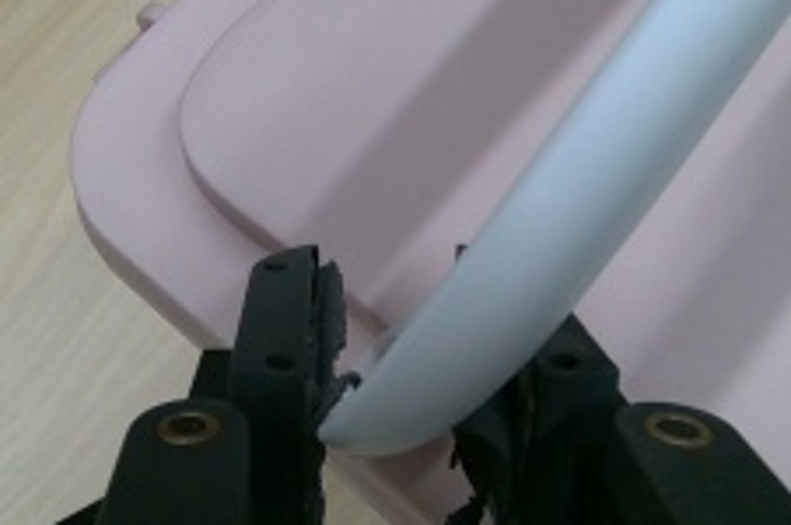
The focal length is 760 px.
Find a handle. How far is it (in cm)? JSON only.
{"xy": [610, 152], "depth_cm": 6.9}
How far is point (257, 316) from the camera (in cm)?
9.2
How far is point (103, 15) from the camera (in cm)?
31.7
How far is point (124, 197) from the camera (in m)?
0.15
